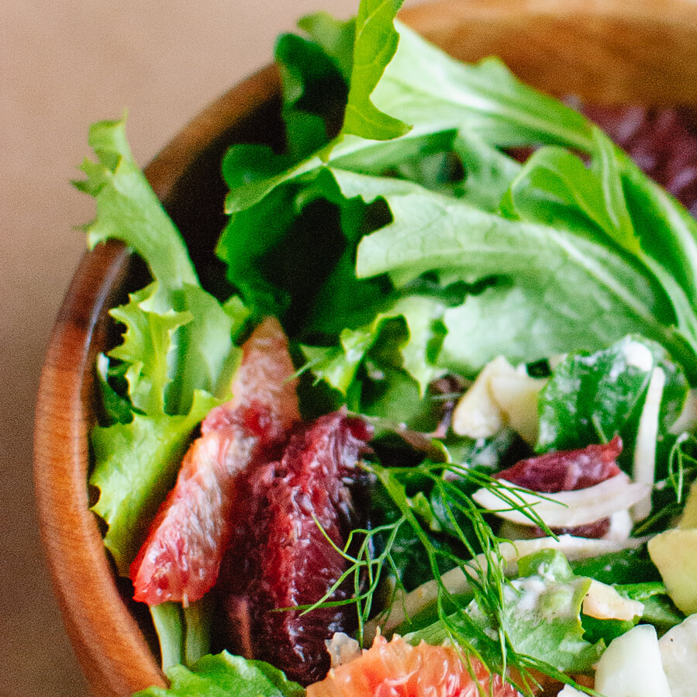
[request] Can I get the width of the arugula leaf at x=513, y=254 (cm)? Answer in JSON.
[reply] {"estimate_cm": 3.1}
[request] please estimate depth for the frilly lettuce leaf at x=150, y=351
Report lengths in cm. Answer in JSON.
[reply] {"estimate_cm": 29.5}
[request] Tell me the distance from the camera to the blood orange segment at x=218, y=474. Report lengths in cm. Answer in JSON.
[reply] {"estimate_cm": 29.6}
